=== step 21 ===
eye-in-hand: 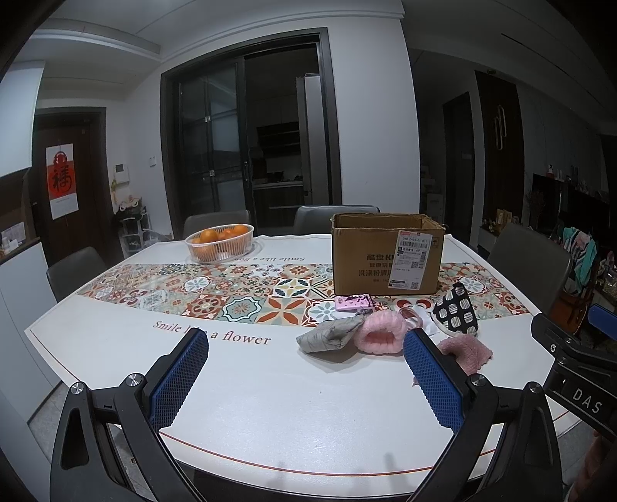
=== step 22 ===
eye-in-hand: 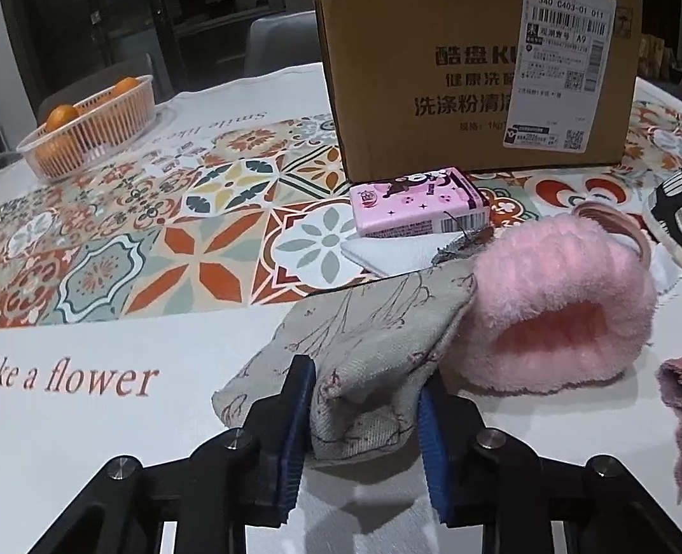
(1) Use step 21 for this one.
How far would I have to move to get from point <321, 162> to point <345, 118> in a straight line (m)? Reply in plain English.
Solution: Roughly 0.40 m in a straight line.
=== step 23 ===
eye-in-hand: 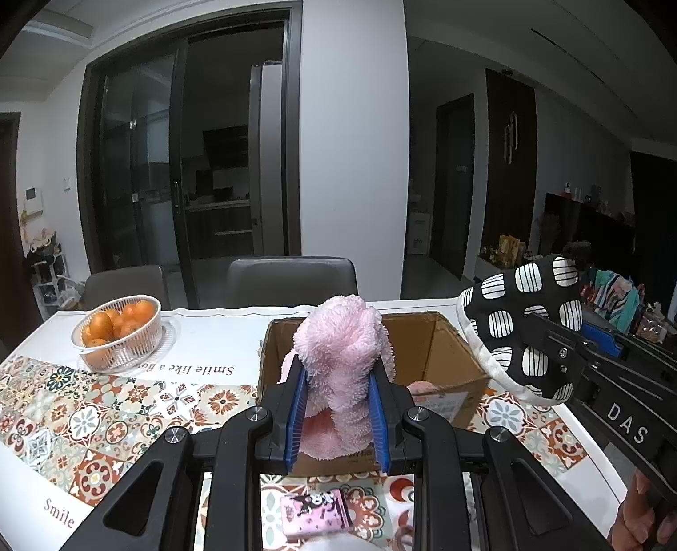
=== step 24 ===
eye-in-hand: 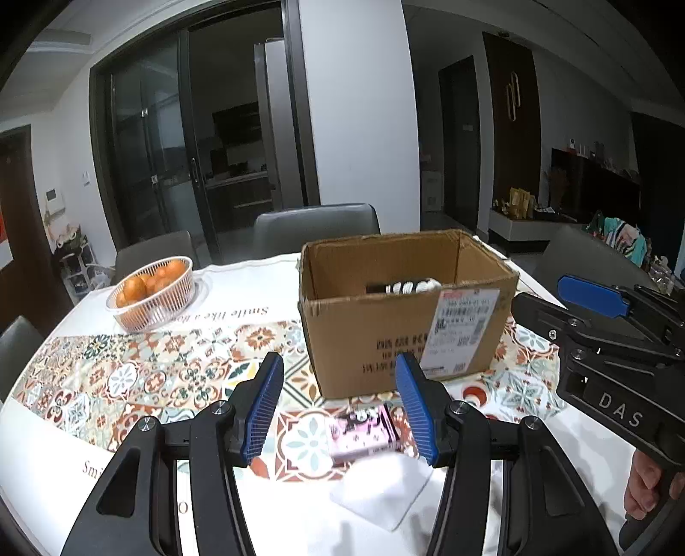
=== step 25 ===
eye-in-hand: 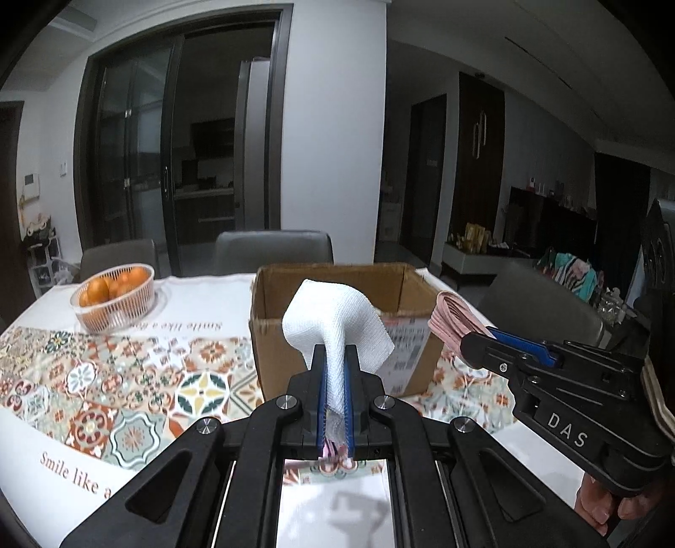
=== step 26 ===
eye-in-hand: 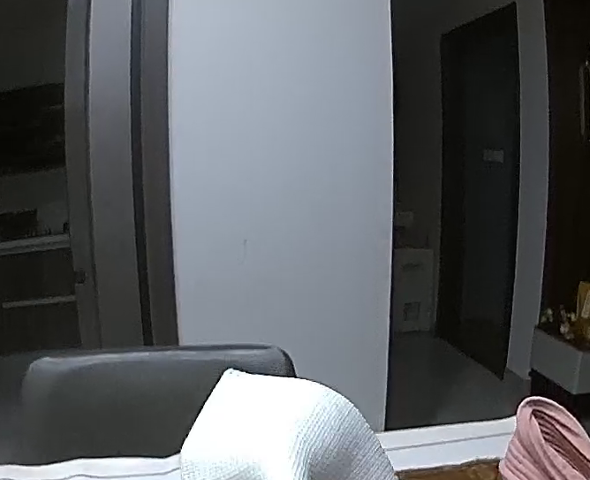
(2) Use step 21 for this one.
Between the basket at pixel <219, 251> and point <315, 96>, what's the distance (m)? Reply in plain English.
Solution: 1.54 m or so.
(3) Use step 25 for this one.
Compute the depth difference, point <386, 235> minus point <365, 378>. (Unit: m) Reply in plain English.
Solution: I'd say 3.60 m.
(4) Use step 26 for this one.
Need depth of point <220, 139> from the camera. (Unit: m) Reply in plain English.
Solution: Its depth is about 1.37 m.
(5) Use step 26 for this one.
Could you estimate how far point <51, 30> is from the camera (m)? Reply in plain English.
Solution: Looks like 3.10 m.
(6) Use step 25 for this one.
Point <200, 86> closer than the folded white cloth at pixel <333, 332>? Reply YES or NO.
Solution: NO
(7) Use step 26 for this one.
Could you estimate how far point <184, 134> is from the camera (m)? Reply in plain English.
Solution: 1.35 m, roughly.
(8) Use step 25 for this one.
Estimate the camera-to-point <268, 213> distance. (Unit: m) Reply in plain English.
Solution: 1.47 m.
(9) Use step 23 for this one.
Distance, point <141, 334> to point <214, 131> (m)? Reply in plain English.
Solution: Somewhere around 3.43 m.
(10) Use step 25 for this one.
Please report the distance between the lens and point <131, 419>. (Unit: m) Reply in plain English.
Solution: I'd say 0.25 m.
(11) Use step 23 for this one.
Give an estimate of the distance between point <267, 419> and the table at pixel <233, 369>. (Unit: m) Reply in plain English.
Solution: It's about 0.45 m.
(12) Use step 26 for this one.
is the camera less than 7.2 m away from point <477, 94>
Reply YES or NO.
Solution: YES
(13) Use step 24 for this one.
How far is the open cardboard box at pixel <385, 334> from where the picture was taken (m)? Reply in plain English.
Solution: The camera is 0.25 m from the open cardboard box at pixel <385, 334>.
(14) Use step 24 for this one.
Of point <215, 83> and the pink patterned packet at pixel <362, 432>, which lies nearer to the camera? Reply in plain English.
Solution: The pink patterned packet at pixel <362, 432> is the nearer one.
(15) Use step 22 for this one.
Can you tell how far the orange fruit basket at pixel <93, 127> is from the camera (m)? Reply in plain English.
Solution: That's 0.43 m.
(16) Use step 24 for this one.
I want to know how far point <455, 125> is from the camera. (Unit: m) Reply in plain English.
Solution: Roughly 2.57 m from the viewpoint.
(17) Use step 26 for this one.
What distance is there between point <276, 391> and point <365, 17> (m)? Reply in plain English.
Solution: Around 1.45 m.
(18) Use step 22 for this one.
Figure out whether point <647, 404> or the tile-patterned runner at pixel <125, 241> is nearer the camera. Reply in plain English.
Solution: Point <647, 404> is the nearer one.
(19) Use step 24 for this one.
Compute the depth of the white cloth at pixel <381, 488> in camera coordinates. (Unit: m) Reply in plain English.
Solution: It's 0.20 m away.
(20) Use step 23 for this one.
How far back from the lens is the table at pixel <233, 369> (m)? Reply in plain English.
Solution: 0.46 m, roughly.
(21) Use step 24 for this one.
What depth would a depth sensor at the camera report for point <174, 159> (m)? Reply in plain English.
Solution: I'd estimate 1.28 m.
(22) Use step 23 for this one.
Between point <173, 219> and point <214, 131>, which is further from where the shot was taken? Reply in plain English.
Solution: It would be point <214, 131>.
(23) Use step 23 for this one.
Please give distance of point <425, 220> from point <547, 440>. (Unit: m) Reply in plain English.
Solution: Roughly 3.50 m.
